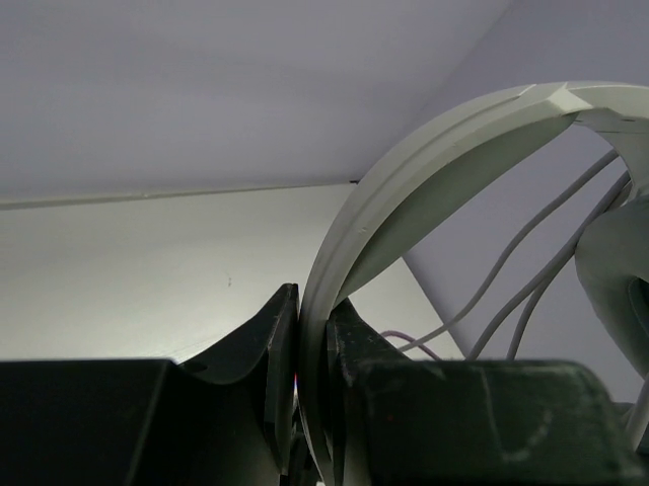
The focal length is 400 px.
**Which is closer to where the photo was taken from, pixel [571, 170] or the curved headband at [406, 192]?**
The curved headband at [406, 192] is closer to the camera.

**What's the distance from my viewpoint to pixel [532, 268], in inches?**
29.9 inches.

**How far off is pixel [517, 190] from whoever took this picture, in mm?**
Somewhere near 758 millimeters.

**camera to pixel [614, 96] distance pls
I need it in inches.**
Close to 4.1 inches.

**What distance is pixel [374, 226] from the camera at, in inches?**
Looks like 4.0 inches.

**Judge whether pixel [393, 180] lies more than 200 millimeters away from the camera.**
nope

